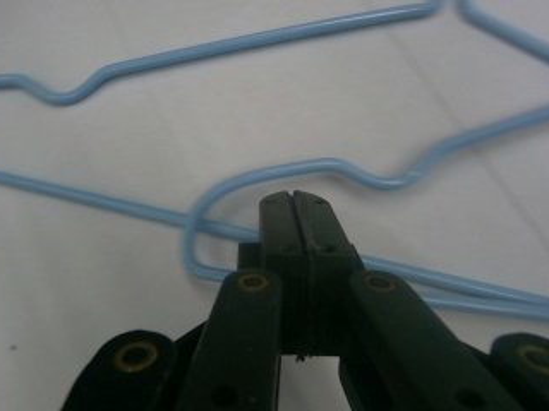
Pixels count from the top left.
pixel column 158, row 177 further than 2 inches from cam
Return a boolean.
True

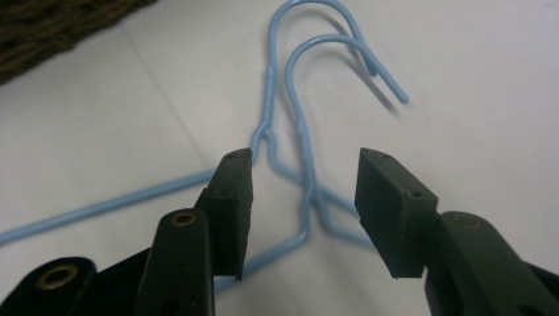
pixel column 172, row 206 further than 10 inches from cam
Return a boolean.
False

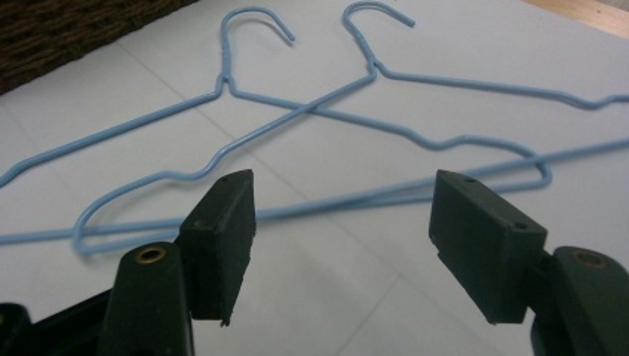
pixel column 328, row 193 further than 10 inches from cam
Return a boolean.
False

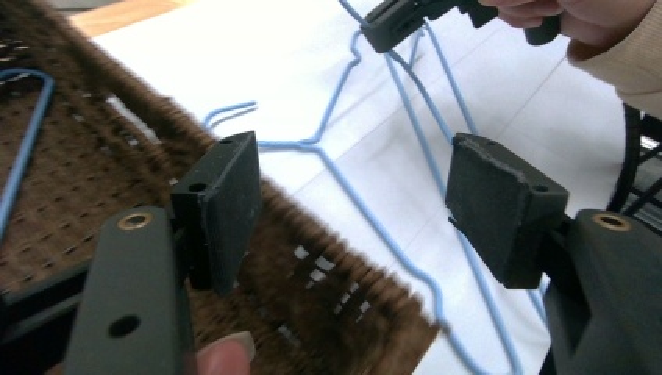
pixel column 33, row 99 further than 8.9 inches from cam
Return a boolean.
True

